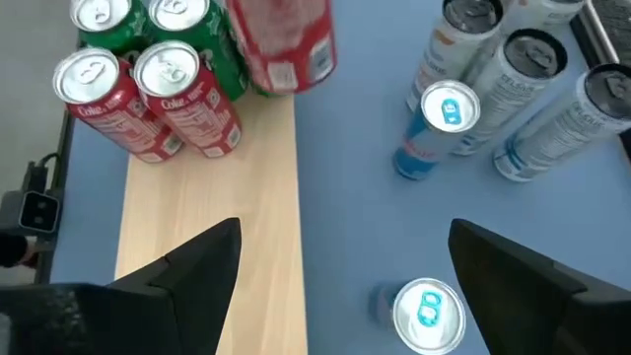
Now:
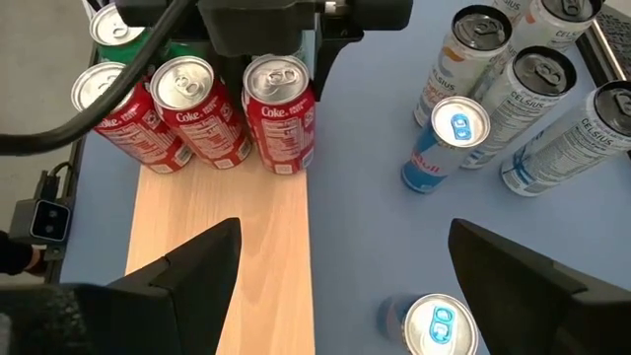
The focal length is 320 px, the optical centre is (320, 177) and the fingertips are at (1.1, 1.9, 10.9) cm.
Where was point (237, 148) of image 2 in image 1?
[226, 136]
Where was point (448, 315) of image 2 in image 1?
[436, 299]
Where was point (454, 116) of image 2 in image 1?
[444, 101]
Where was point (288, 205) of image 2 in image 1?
[279, 194]
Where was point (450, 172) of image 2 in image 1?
[441, 158]
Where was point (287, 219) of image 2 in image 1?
[278, 209]
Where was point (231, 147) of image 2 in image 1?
[219, 135]
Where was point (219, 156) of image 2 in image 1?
[208, 144]
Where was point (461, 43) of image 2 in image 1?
[452, 26]
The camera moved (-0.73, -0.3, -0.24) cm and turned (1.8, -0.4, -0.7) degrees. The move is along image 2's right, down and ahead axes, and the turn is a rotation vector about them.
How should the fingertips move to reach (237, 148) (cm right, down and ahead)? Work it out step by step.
Match in image 1: (226, 136)
Lens distortion: small
With the camera's turn undone = (226, 136) rotated by (-1.8, 0.4, 0.7) degrees = (229, 145)
Shift in x = 229 − 237 = -8 px, too small to triangulate
Depth ≈ 33.7 cm
Right of the camera = (x − centre x) × depth / focal length = (237 − 320) × 33.7 / 320 = -8.7 cm
Down from the camera = (y − centre y) × depth / focal length = (148 − 177) × 33.7 / 320 = -3.1 cm
Offset = (right, down, depth) − fingertips = (-8.7, -3.1, 33.7) − (1.1, 1.9, 10.9) = (-9.8, -5.0, 22.8) cm
Would closing now pinch that exact spot? no
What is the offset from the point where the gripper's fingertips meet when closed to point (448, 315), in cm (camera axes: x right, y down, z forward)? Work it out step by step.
Match in image 1: (436, 299)
Lens distortion: small, but the parallax is too slight for a reliable depth
Depth ≈ 23.0 cm
Right of the camera = (x − centre x) × depth / focal length = (448 − 320) × 23.0 / 320 = 9.2 cm
Down from the camera = (y − centre y) × depth / focal length = (315 − 177) × 23.0 / 320 = 9.9 cm
Offset = (right, down, depth) − fingertips = (9.2, 9.9, 23.0) − (1.1, 1.9, 10.9) = (8.1, 8.0, 12.1) cm
Would closing now pinch that exact spot? no
